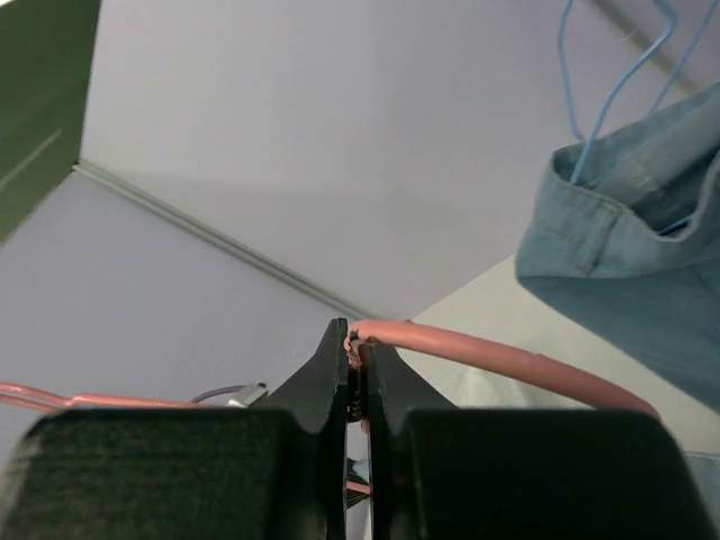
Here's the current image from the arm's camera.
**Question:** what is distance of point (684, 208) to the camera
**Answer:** The camera is separated from point (684, 208) by 12 inches.

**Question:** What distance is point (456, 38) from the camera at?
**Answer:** Along the camera's viewing axis, point (456, 38) is 27 inches out.

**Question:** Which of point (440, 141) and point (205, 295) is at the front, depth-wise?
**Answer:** Comparing how far point (440, 141) and point (205, 295) are from the camera, the nearer is point (440, 141).

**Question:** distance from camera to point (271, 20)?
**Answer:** The image puts point (271, 20) at a depth of 28 inches.

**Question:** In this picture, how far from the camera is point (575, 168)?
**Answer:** From the lens, point (575, 168) is about 13 inches away.

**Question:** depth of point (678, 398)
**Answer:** Point (678, 398) is at a depth of 22 inches.

